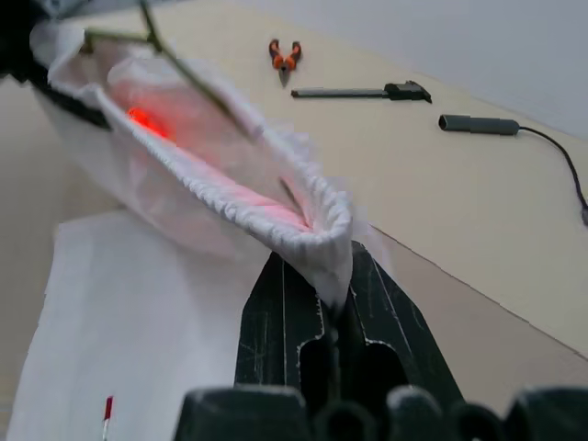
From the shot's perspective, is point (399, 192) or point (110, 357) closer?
point (110, 357)

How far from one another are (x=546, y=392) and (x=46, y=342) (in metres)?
0.29

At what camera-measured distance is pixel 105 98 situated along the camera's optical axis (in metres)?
0.17

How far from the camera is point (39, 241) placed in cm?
30.7

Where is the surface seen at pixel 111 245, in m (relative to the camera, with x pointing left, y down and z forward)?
(0.150, 0.022, 0.304)

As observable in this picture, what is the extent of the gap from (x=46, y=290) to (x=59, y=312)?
0.03m

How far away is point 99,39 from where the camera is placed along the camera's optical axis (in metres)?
0.22

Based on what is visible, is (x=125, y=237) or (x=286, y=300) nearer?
(x=286, y=300)

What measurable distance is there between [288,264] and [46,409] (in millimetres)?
237

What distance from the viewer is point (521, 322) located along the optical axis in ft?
1.04

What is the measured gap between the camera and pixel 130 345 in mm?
252

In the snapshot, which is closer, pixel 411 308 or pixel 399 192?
pixel 411 308

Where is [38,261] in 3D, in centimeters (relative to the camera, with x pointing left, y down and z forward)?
(20.5, 3.4, 29.2)

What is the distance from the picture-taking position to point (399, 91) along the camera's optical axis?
1.930ft

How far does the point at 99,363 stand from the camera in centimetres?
24.1

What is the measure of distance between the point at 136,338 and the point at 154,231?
8.6 cm

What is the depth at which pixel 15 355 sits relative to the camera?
0.24 m

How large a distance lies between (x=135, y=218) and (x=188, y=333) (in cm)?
13.0

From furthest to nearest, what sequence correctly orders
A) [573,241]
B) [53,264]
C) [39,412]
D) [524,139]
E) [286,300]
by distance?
[524,139]
[573,241]
[53,264]
[39,412]
[286,300]

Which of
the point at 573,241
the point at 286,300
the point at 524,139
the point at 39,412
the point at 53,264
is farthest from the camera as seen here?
the point at 524,139

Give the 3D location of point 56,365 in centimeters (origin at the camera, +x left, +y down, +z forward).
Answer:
(15.4, 9.6, 23.7)

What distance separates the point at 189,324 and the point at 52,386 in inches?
3.55

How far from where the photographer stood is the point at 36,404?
0.22m
